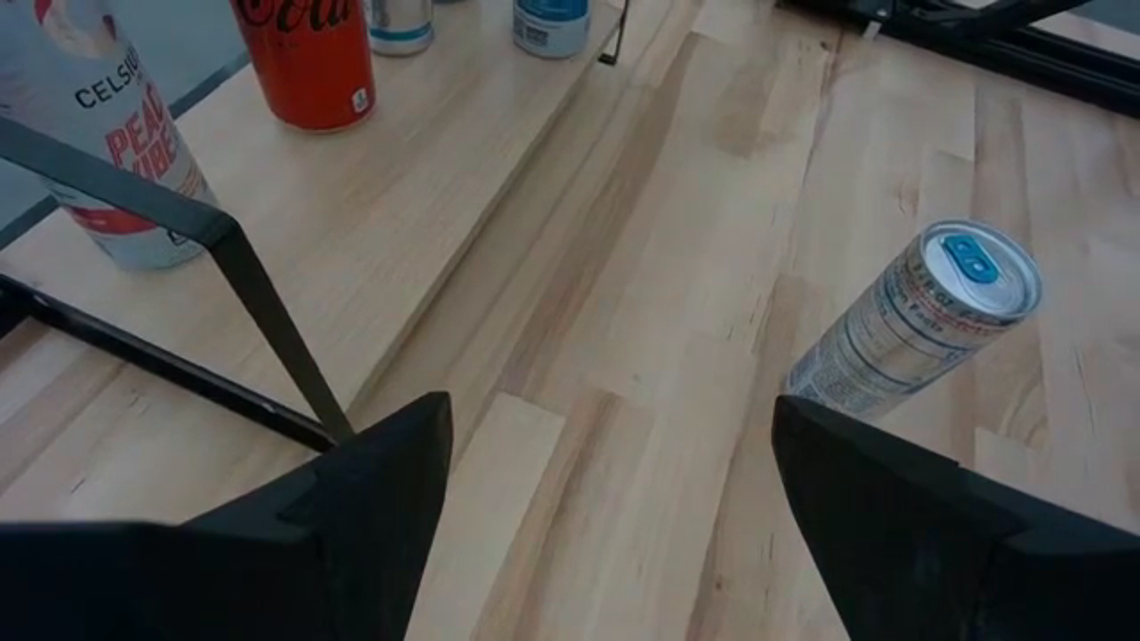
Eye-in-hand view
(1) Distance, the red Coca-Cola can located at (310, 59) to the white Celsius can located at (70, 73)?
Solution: 12.3 cm
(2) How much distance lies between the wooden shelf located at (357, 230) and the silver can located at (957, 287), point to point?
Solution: 29.3 cm
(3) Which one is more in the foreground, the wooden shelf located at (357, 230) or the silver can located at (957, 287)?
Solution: The silver can
